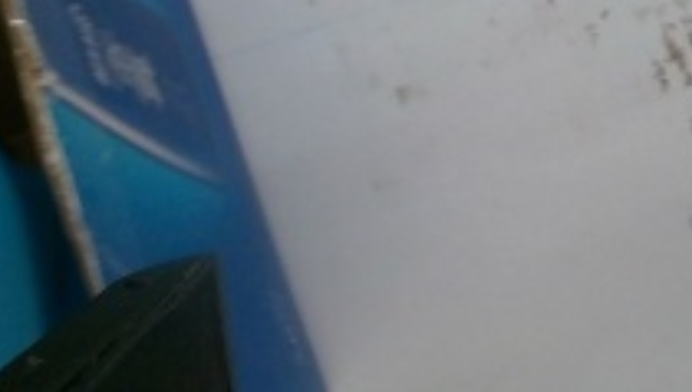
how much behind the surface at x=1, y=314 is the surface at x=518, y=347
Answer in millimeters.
144 millimetres

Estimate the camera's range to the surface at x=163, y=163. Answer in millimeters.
227 millimetres

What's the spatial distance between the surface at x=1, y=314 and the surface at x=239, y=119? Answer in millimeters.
182 millimetres

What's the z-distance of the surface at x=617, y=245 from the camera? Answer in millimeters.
305 millimetres

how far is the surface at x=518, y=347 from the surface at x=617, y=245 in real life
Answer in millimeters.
64 millimetres

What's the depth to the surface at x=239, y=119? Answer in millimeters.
336 millimetres

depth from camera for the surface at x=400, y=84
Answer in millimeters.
325 millimetres

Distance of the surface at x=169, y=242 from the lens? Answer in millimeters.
212 millimetres

